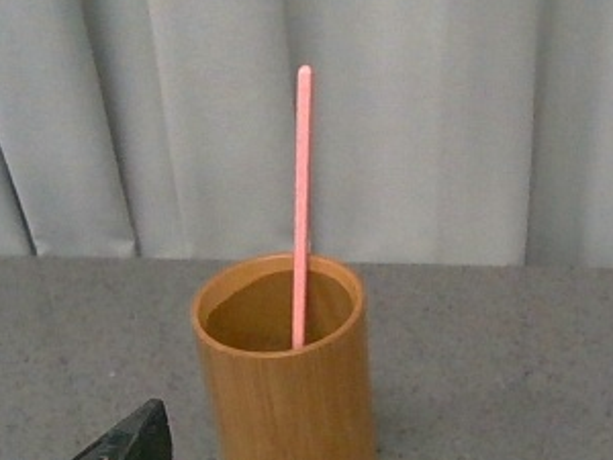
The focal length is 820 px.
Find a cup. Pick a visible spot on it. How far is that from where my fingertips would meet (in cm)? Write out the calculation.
Where the fingertips would meet: at (485, 421), depth ≈ 10.0 cm
Cup: at (295, 428), depth ≈ 37.3 cm
Ahead = object depth - fingertip depth = 37.3 - 10.0 = 27.3 cm
Right of the fingertips ≈ -6.6 cm
Down from the fingertips ≈ 6.4 cm
Straight-line distance = √(ahead² + right² + down²) = √(27.3² + (-6.6)² + 6.4²) = 28.8 cm
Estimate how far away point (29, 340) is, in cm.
56.7
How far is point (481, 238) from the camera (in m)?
0.644
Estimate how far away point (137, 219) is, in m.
0.657
